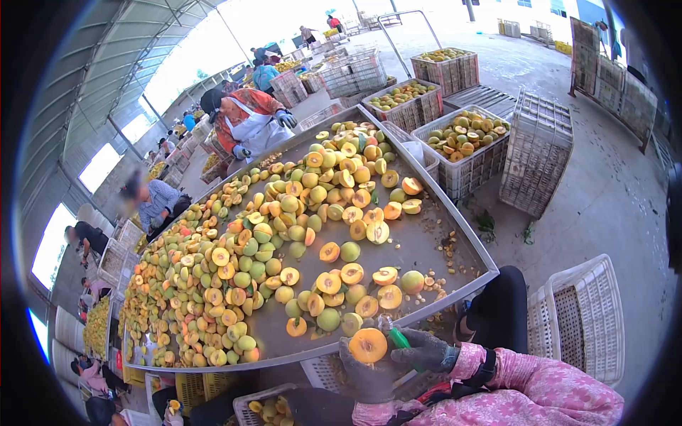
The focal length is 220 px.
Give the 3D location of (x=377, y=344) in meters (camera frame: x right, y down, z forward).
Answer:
(0.046, 0.220, 0.339)

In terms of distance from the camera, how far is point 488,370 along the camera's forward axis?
0.246 m

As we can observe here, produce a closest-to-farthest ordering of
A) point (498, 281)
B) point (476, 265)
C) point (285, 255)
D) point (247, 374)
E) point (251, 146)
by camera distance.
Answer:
point (498, 281) → point (476, 265) → point (285, 255) → point (247, 374) → point (251, 146)

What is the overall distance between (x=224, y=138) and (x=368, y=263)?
1360mm

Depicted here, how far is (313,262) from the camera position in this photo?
0.700 metres

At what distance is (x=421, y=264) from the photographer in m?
0.559

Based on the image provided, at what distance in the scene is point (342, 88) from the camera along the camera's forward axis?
5.176ft

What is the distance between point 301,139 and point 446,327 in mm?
1206

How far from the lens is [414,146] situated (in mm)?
965

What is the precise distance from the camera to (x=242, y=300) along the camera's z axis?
624 mm

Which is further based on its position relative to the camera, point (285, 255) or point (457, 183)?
point (457, 183)

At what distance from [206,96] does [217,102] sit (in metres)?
0.110

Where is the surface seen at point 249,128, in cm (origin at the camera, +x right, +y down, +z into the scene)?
(-69.9, -63.2, 129.5)

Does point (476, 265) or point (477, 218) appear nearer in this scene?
point (476, 265)

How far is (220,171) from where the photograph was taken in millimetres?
1913

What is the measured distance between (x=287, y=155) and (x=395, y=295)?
38.77 inches

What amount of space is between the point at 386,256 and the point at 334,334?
0.861 ft

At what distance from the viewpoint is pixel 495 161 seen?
98.2cm

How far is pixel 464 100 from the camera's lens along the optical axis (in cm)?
135.7

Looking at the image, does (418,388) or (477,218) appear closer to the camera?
(418,388)

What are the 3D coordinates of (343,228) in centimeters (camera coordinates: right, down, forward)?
(-2.6, 3.1, 77.0)

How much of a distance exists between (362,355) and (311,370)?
37.7cm

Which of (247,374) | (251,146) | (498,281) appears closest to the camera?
(498,281)
